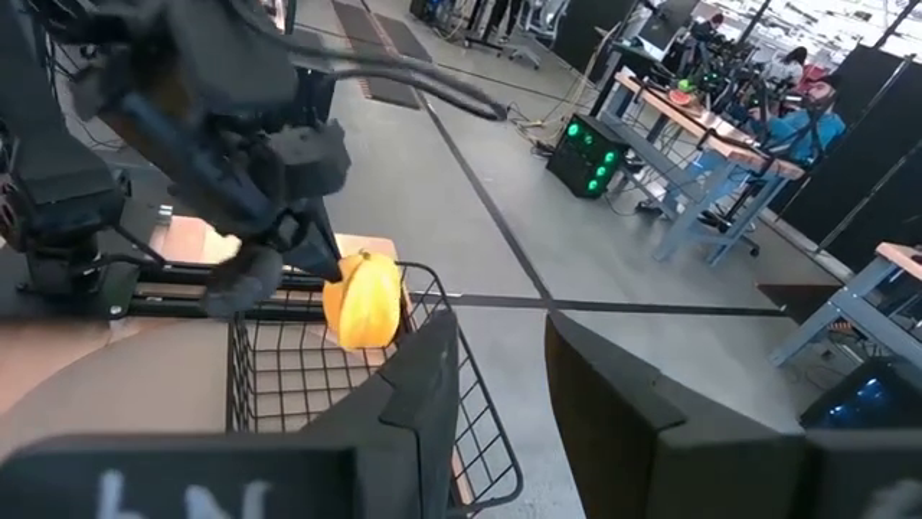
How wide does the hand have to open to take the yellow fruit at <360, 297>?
Roughly 6.9 cm.
